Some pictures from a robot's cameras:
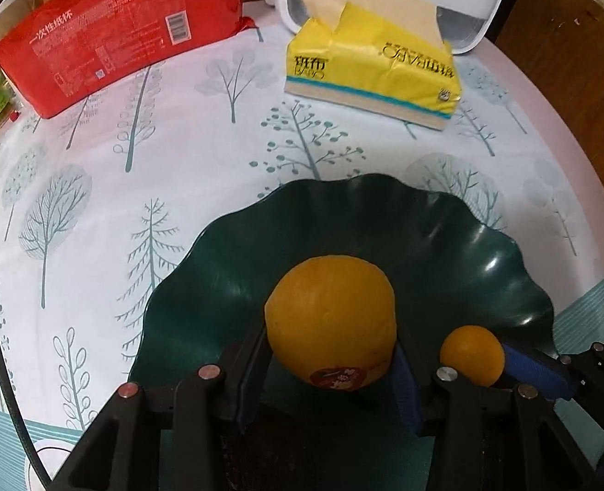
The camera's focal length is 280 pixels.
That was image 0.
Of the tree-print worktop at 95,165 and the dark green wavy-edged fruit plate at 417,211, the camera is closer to the dark green wavy-edged fruit plate.
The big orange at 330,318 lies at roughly 9 cm from the camera.
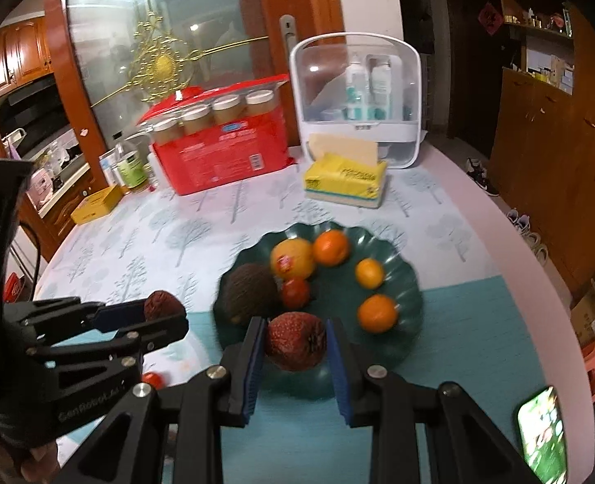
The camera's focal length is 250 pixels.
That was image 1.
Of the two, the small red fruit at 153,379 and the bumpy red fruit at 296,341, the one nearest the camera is the bumpy red fruit.
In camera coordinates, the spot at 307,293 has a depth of 27 cm.
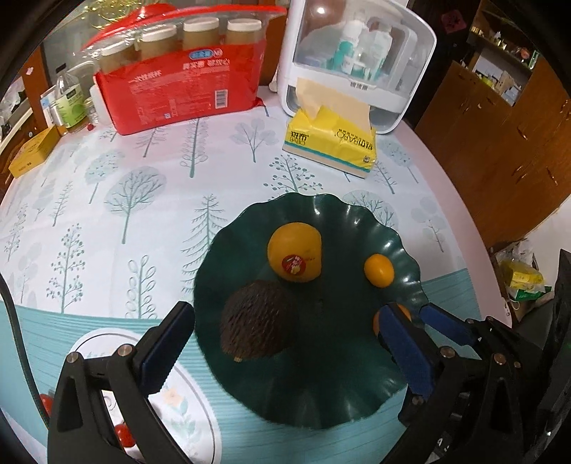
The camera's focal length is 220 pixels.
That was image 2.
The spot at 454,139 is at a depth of 120 cm.
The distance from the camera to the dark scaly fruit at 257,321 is 14 cm.
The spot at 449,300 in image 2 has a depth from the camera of 23 cm.
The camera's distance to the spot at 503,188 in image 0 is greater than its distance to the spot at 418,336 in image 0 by 5 cm.
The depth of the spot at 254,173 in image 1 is 54 cm.
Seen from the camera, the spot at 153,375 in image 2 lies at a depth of 6 cm.
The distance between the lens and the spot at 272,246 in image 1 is 34 cm.
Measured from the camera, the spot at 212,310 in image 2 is 18 cm away.
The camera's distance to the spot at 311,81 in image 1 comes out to 41 cm.
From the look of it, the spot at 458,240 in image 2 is 29 cm from the camera.
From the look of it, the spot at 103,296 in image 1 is 34 cm from the camera.
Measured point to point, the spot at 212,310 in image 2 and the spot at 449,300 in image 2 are 30 cm apart.
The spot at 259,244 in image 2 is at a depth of 22 cm.
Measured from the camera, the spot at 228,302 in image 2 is 15 cm away.
